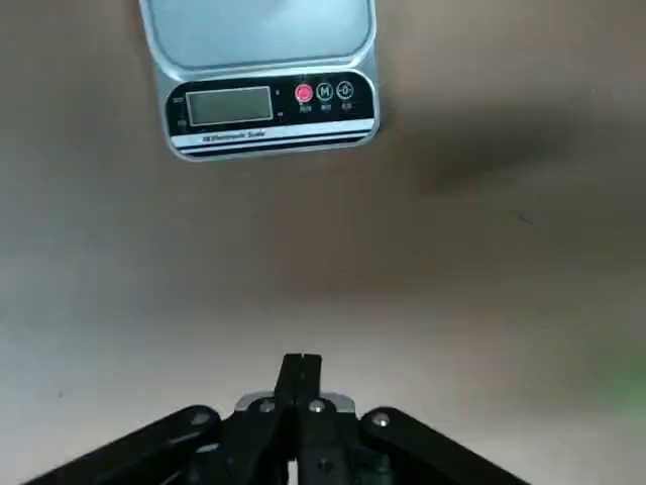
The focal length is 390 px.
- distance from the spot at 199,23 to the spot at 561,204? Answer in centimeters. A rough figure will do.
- 32 cm
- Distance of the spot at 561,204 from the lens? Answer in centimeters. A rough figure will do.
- 34 cm
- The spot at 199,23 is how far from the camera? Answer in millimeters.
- 236 mm
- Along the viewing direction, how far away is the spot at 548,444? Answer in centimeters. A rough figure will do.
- 38 cm
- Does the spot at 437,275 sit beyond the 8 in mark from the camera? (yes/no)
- Yes
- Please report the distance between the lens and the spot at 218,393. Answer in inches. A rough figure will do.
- 12 in
